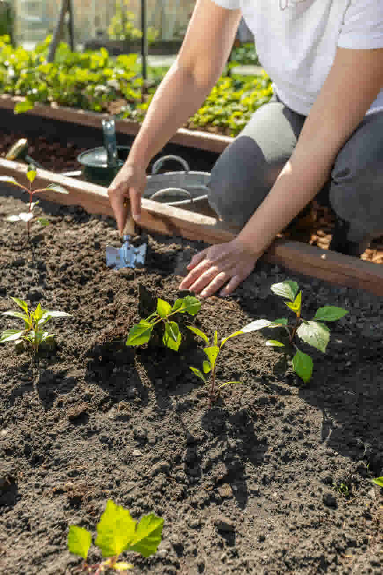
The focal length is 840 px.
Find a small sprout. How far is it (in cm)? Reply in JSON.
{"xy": [300, 327], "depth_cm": 151.1}
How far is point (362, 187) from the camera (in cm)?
177.1
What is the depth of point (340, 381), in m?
1.553
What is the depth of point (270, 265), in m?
1.807
